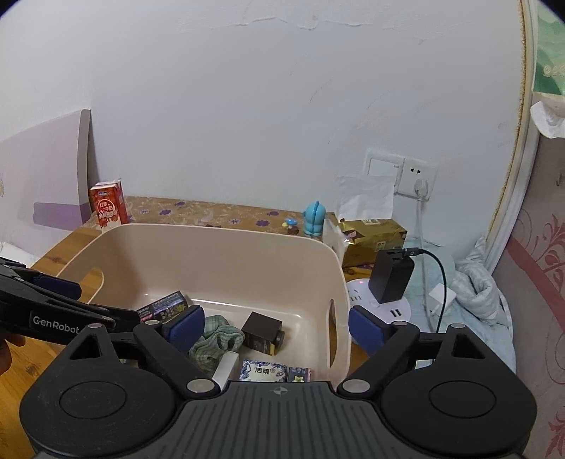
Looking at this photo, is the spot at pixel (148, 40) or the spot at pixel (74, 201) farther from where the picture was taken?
The spot at pixel (74, 201)
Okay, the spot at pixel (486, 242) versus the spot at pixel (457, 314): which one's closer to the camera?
The spot at pixel (457, 314)
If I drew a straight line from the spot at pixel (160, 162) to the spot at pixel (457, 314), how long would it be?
~31.5 in
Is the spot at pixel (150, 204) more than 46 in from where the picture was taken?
No
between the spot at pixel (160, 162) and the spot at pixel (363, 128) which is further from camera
The spot at pixel (160, 162)
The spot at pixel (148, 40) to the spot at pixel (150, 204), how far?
~17.8 in
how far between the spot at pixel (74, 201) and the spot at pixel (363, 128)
~32.8 in
